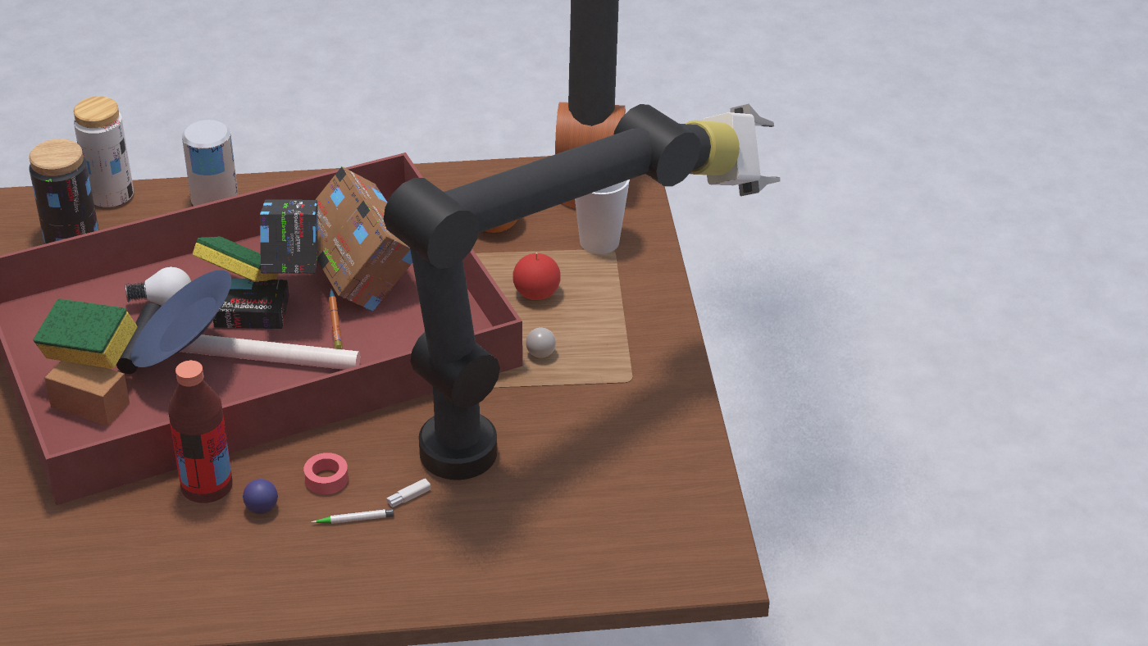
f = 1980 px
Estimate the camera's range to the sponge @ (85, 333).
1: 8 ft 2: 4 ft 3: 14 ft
1
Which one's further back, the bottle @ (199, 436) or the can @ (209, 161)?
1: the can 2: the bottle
1
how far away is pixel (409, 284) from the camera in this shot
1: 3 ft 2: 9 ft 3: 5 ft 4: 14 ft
2
